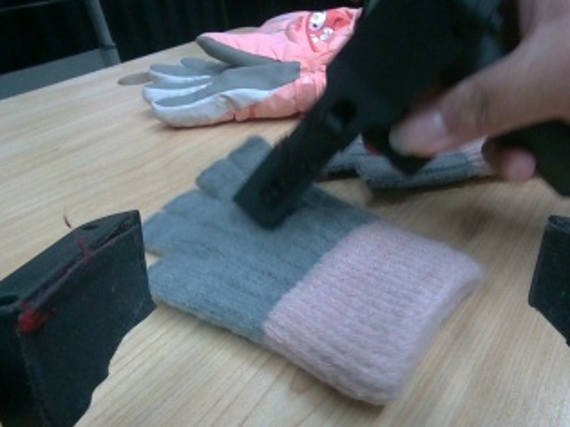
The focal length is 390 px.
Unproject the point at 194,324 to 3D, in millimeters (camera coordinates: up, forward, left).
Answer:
(-46, 163, 37)

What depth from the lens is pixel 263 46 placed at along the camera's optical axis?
13.36 inches

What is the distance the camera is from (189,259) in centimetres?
18.2

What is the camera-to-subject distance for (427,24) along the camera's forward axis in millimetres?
114

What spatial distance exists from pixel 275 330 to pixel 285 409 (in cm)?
2.6

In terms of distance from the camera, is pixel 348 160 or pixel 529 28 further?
pixel 348 160

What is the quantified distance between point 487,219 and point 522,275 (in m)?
0.040

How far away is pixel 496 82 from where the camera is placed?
0.129 m

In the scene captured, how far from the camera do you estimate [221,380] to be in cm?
14.1

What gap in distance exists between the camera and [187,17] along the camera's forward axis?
4.009 feet

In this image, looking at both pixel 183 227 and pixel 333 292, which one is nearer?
pixel 333 292

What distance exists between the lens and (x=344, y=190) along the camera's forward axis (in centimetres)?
23.2

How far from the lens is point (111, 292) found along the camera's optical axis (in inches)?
3.06

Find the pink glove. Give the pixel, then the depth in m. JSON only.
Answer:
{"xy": [317, 24], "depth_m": 0.349}

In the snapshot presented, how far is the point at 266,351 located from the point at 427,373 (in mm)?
59

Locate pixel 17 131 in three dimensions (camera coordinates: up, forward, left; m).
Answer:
(0.074, 0.360, 0.241)

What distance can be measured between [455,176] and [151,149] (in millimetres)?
218

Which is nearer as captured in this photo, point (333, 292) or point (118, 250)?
point (118, 250)
